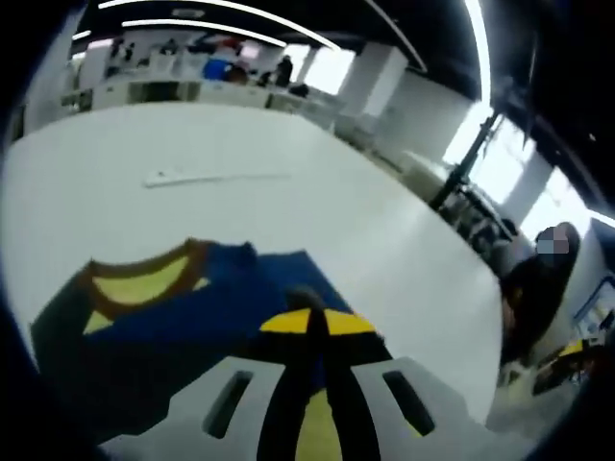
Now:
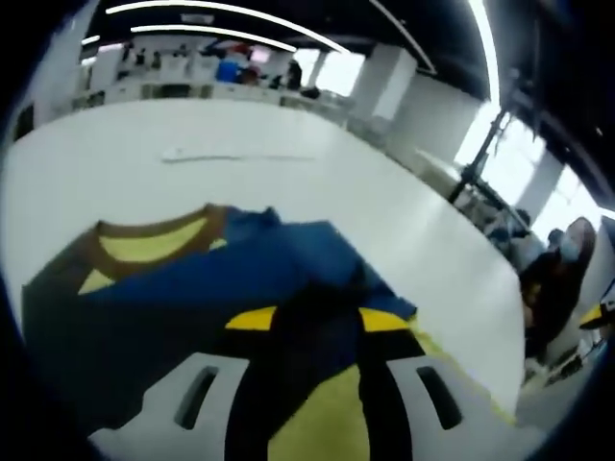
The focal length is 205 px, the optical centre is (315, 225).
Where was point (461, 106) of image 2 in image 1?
[451, 105]
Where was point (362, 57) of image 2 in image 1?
[353, 54]
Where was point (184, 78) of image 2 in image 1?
[171, 75]
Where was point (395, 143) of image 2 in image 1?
[383, 142]
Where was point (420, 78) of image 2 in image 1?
[410, 76]
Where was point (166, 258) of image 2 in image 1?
[157, 299]
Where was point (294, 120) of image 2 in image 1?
[279, 126]
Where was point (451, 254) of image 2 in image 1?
[429, 271]
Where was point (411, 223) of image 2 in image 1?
[390, 241]
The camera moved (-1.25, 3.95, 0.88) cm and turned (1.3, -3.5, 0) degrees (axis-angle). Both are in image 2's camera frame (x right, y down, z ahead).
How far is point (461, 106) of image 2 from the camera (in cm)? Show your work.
Same point in image 1: (451, 105)
Lens distortion: too large to triangulate
Depth: about 299.0 cm
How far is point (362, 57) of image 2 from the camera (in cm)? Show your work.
Same point in image 1: (353, 54)
Lens distortion: too large to triangulate
Depth: about 353.0 cm
